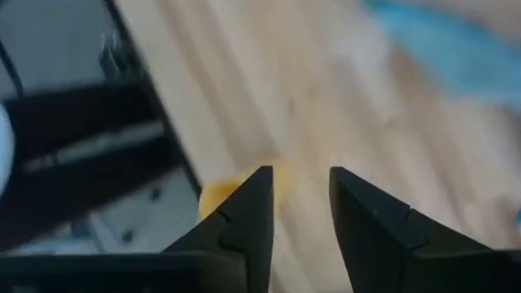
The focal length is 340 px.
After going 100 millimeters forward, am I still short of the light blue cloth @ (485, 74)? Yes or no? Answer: Yes.
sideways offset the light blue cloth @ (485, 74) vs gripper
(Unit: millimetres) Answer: 179 millimeters right.
